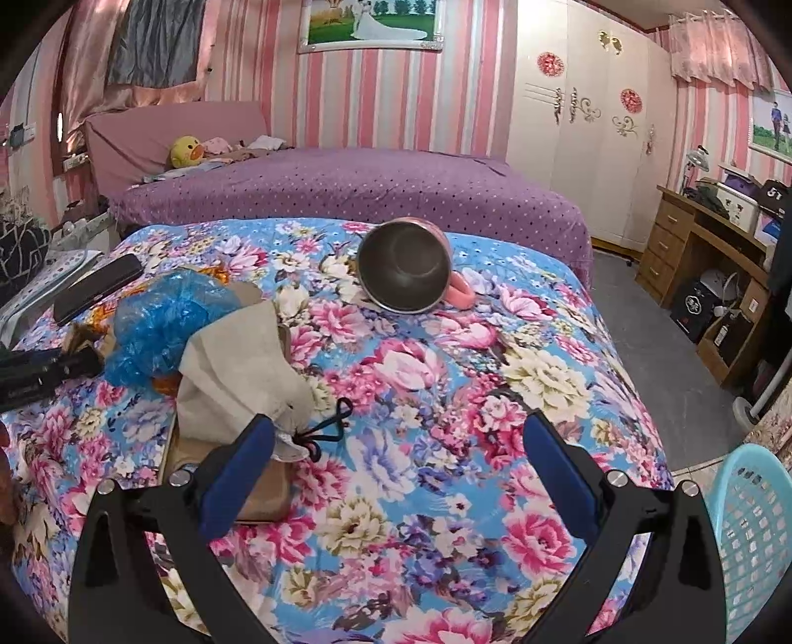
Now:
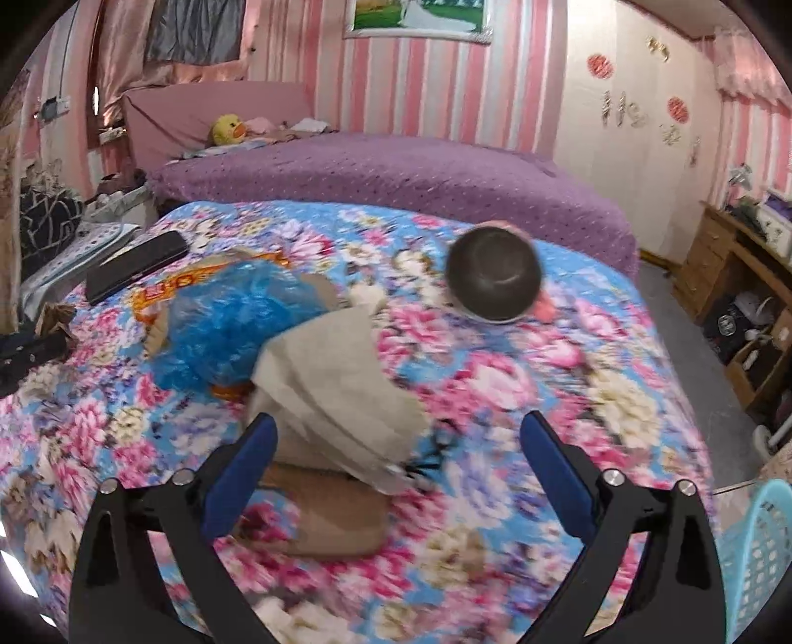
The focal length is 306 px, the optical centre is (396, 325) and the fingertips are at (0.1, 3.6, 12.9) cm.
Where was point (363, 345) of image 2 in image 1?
[268, 335]
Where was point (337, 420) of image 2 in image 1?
[241, 399]
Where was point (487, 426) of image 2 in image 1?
[391, 405]
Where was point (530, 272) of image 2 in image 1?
[442, 261]
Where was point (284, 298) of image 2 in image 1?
[205, 300]
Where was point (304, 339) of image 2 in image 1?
[218, 332]
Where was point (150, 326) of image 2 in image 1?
[105, 334]
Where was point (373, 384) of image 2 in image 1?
[273, 367]
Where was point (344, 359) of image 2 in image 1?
[250, 347]
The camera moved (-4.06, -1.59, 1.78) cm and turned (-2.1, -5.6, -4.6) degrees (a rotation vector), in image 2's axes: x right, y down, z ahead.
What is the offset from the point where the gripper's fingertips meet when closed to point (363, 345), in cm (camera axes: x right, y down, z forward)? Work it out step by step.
In image 1: (268, 335)
Lens distortion: too large to triangulate
Depth by eye ≈ 14.9 cm
Right of the camera = (x - centre x) · depth / focal length = (363 - 396) · 14.9 / 306 = -1.6 cm
Down from the camera = (y - centre y) · depth / focal length = (345 - 325) · 14.9 / 306 = 1.0 cm
From the fingertips = (right, down, depth) - fingertips = (-1.6, 1.0, 14.9) - (0.1, 3.6, 12.9) = (-1.7, -2.6, 2.0) cm
Between the fingers? no
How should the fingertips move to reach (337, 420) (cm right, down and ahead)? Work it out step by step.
In image 1: (241, 399)
Lens distortion: too large to triangulate
Depth by eye ≈ 12.0 cm
Right of the camera ≈ -2.4 cm
Down from the camera ≈ 3.9 cm
From the fingertips = (right, down, depth) - fingertips = (-2.4, 3.9, 12.0) - (0.1, 3.6, 12.9) = (-2.5, 0.3, -0.9) cm
Between the fingers? maybe
